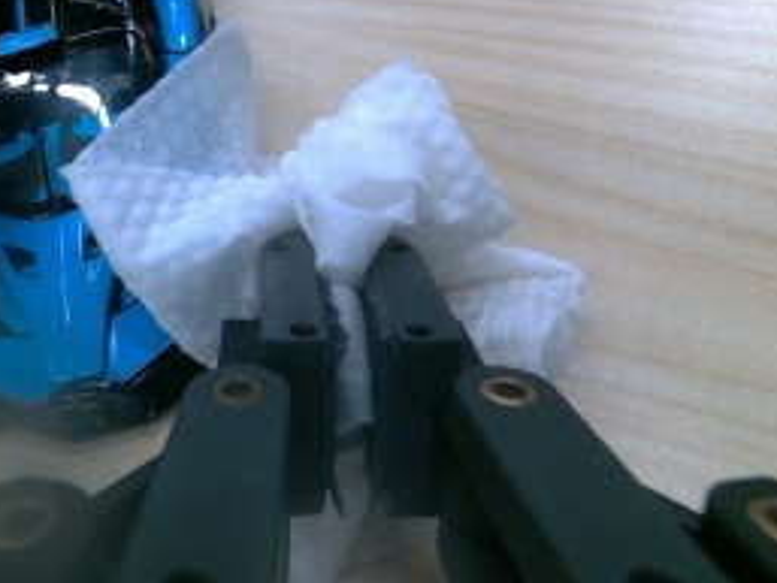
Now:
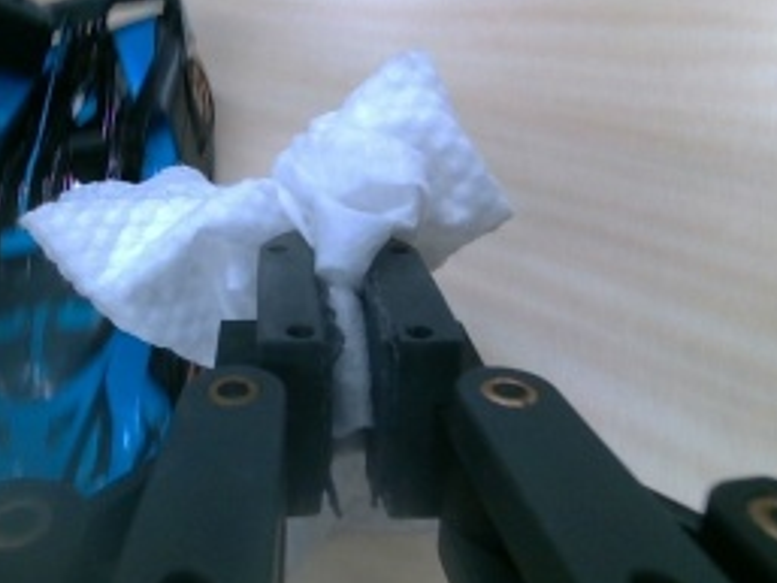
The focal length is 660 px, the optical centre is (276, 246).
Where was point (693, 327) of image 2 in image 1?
out of view
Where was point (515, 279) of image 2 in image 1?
[586, 109]
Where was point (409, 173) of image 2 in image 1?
moved
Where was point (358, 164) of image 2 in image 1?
moved
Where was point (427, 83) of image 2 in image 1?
moved
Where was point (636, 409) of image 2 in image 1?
[753, 215]
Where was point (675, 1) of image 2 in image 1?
out of view
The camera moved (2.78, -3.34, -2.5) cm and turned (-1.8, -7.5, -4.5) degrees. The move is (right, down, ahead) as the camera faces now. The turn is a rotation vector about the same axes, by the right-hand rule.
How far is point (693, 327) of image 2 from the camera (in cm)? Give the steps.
In image 1: out of view, so can't triangulate
Depth by eye ≈ 13.2 cm
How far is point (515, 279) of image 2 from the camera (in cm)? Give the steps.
In image 1: (586, 109)
Lens distortion: small
Corrected for the turn = (586, 109) rotated by (1.8, 7.5, 4.5) degrees = (713, 106)
Disparity in x = 713 − 515 = 198 px
Pixels from centre = 713 − 276 = 437 px
Depth = (focal length × move right − pixels from centre × move ahead) / disparity = (660 × 2.78 − 437 × (-2.5)) / 198 = (1834.8 − (-1092.5)) / 198 = 2927.3 / 198 = 14.8 cm
